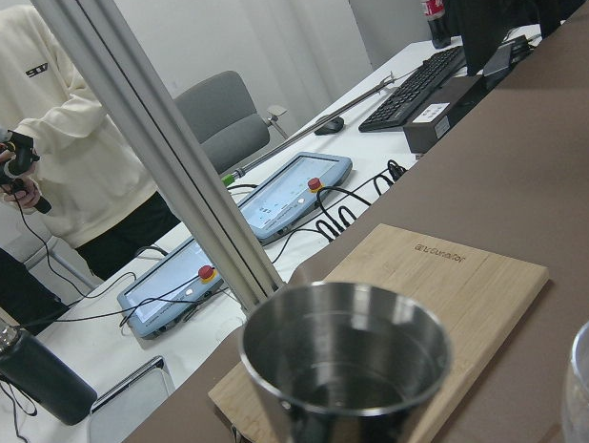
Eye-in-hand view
Prompt: Say the depth of the spot at x=260, y=234.
Response: 1.0 m

Prompt: Tell me how far into the scene the spot at x=252, y=117 sits, measured from the camera.
Response: 2.3 m

Prompt: Roughly how much farther back than the spot at x=296, y=255 is the spot at x=241, y=57?
Response: 1.8 m

Prompt: So how far away from us is the spot at x=271, y=118 in this picture?
Response: 2.3 m

Prompt: distance from camera to the spot at x=19, y=431?
Response: 0.8 m

